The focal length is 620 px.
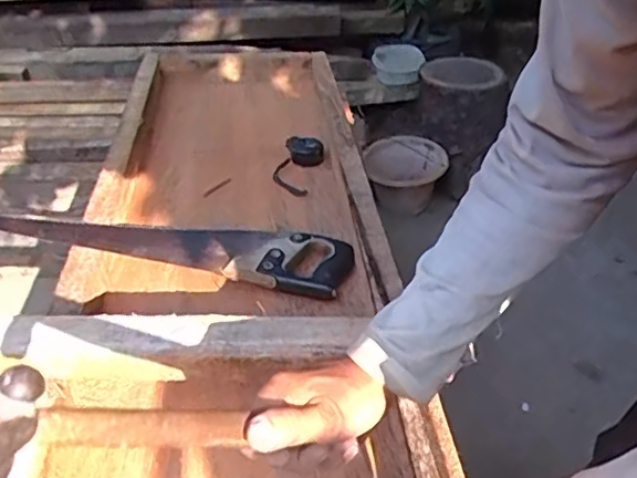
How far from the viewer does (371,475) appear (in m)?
0.596

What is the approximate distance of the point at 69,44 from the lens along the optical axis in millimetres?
2167

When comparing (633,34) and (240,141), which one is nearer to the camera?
(633,34)

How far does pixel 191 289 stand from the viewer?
2.722 ft

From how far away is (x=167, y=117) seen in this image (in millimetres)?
1193

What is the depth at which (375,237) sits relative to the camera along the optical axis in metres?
0.823

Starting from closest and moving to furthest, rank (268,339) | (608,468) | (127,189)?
(608,468) → (268,339) → (127,189)

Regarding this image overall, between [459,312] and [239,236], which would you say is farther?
[239,236]

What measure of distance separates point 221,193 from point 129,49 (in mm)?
1381

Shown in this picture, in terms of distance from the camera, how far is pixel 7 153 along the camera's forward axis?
1818 millimetres

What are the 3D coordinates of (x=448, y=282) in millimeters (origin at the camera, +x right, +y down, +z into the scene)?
(95, 32, 455)

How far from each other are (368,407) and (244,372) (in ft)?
0.666

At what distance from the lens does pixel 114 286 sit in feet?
2.735

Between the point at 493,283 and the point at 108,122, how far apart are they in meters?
1.677

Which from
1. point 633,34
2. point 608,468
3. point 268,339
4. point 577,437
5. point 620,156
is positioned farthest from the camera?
point 577,437

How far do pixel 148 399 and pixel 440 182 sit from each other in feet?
4.464

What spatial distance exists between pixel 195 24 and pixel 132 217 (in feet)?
4.762

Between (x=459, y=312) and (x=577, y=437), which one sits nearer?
(x=459, y=312)

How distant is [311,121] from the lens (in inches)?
50.01

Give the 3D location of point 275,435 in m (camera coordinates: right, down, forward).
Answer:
(-0.028, 0.129, 0.410)

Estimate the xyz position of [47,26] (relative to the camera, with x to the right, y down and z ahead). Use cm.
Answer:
(-95.9, -75.2, 220.8)

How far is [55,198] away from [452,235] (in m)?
1.486

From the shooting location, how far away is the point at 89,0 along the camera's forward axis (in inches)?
90.79
